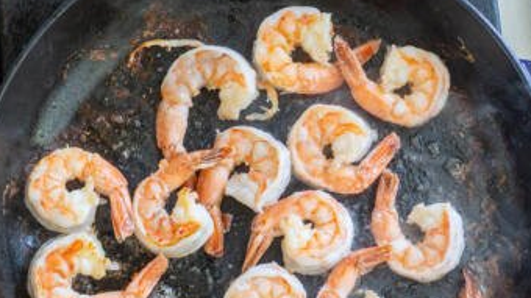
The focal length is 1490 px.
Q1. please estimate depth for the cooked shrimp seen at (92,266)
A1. 30.9in or so.

